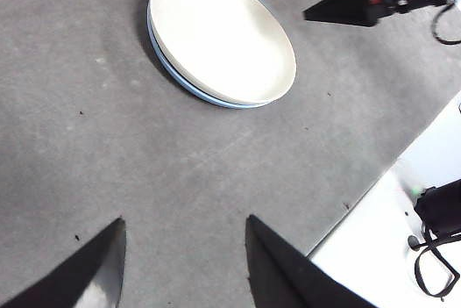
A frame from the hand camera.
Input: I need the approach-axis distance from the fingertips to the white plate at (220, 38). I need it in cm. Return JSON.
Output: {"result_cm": 42.5}
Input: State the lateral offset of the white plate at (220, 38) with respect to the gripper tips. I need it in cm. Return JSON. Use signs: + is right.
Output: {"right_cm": 4.2}
